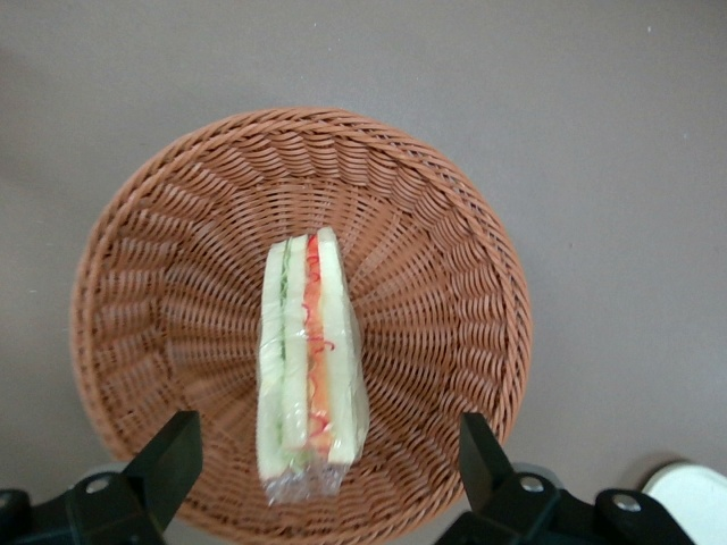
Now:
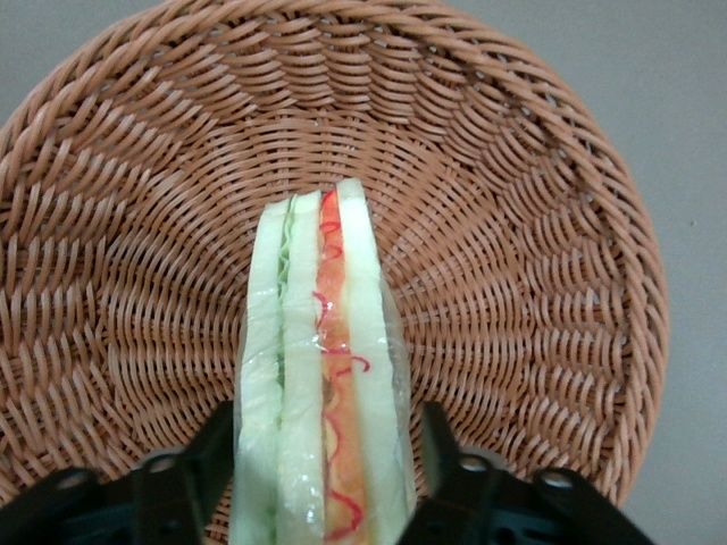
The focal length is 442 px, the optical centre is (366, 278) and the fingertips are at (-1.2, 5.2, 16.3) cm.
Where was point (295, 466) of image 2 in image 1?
[291, 402]
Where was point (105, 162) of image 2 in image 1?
[166, 220]
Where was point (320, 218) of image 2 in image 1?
[307, 254]
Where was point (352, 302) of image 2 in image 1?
[325, 309]
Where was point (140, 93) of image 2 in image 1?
[190, 178]
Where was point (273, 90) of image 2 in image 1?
[274, 168]
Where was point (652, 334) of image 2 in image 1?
[522, 325]
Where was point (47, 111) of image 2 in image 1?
[136, 195]
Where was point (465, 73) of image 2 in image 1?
[395, 161]
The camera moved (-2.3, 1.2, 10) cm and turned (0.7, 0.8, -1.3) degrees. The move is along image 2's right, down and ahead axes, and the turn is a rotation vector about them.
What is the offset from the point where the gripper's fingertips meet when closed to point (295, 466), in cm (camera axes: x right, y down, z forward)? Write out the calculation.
Same point in image 1: (291, 402)
Lens distortion: small
Corrected for the turn = (291, 402) rotated by (-0.7, -0.8, 1.3) degrees = (281, 406)
Shift in y = 406 - 466 = -60 px
Pixels from centre = 406 - 278 = 128 px
Depth = (focal length · move down - pixels from centre · move ahead) / shift = (442 · 1.2 - 128 · 10) / (-60) = (530.4 - 1280) / (-60) = -749.6 / (-60) = 12.5 cm
Right of the camera = (x - centre x) · depth / focal length = (295 - 366) · 12.5 / 442 = -2.0 cm
Down from the camera = (y - centre y) · depth / focal length = (466 - 278) · 12.5 / 442 = 5.3 cm
From the fingertips = (right, down, depth) - fingertips = (-2.0, 5.3, 12.5) - (-1.2, 5.2, 16.3) = (-0.8, 0.1, -3.8) cm
Is that point where the fingertips would close? maybe
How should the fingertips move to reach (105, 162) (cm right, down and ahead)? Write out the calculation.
Same point in image 1: (166, 220)
Lens distortion: small
Corrected for the turn = (166, 220) rotated by (-0.7, -0.8, 1.3) degrees = (160, 221)
Shift in y = 221 - 162 = 59 px
Pixels from centre = 221 - 278 = -57 px
Depth = (focal length · move down - pixels from centre · move ahead) / shift = (442 · 1.2 - (-57) · 10) / 59 = (530.4 - (-570)) / 59 = 1100.4 / 59 = 18.7 cm
Right of the camera = (x - centre x) · depth / focal length = (105 - 366) · 18.7 / 442 = -11.0 cm
Down from the camera = (y - centre y) · depth / focal length = (162 - 278) · 18.7 / 442 = -4.9 cm
From the fingertips = (right, down, depth) - fingertips = (-11.0, -4.9, 18.7) - (-1.2, 5.2, 16.3) = (-9.8, -10.1, 2.4) cm
Is that point where the fingertips would close? no
